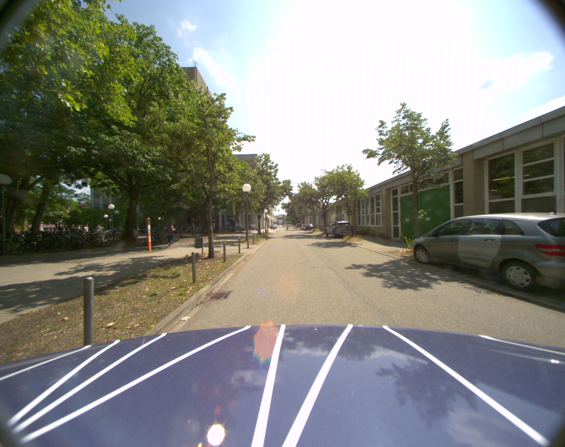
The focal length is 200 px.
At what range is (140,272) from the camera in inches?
258

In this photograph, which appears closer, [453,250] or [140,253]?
[453,250]

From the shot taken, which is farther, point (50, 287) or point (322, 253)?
point (322, 253)

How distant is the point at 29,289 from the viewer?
4907 mm

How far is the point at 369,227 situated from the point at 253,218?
4423cm

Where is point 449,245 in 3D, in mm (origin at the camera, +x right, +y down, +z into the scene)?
(4732, 569, 5673)

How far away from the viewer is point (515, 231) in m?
4.24

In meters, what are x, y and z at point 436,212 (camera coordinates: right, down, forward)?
(9.07, -0.79, 11.75)

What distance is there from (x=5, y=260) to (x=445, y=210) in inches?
877

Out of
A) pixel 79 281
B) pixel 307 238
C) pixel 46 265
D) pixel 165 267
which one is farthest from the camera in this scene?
pixel 307 238

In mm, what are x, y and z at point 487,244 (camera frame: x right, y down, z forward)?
(4797, 450, 4678)

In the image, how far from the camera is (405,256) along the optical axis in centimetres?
876

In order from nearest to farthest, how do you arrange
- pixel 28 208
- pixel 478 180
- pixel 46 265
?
pixel 46 265 → pixel 478 180 → pixel 28 208

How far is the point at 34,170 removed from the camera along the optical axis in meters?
12.0

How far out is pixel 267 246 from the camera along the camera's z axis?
48.5ft

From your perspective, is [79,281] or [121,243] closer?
[79,281]

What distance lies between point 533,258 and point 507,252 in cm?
42

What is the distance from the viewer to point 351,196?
47.3 ft

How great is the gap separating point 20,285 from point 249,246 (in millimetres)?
9003

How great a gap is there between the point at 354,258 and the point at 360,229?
15.0 meters

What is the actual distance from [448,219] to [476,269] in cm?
751

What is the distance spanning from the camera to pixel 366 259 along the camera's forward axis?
29.0 ft

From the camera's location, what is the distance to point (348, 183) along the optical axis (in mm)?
14915
